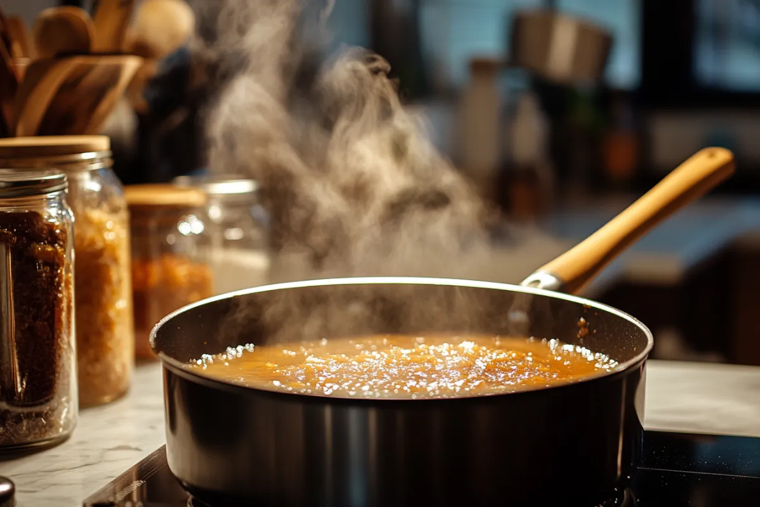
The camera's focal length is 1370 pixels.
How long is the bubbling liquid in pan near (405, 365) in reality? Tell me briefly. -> Approximately 21.2 cm.
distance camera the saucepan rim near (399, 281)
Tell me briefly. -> Around 72.7 cm.
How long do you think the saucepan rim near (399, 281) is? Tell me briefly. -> I make the saucepan rim near (399, 281) about 25.4 cm.
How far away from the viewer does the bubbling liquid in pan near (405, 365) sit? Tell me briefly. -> The bubbling liquid in pan near (405, 365) sits about 67.0 cm away.
